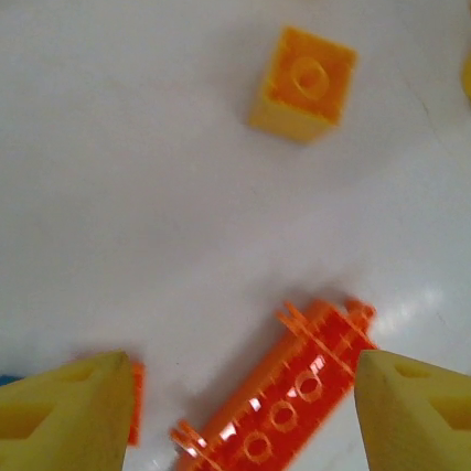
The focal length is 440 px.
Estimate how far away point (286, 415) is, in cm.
17.8
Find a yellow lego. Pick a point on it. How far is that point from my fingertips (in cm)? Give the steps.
Where the fingertips would meet: pixel (243, 373), depth ≈ 9.4 cm
Yellow lego: pixel (300, 99), depth ≈ 16.6 cm
Ahead = object depth - fingertip depth = 16.6 - 9.4 = 7.2 cm
Right of the fingertips ≈ 2.3 cm
Down from the fingertips ≈ -7.8 cm
Distance = sqrt(ahead^2 + right^2 + down^2) = sqrt(7.2^2 + 2.3^2 + (-7.8)^2) = 10.9 cm
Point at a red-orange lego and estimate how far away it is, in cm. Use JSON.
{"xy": [288, 395], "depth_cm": 17.8}
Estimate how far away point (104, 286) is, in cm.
18.9
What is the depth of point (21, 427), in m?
0.072
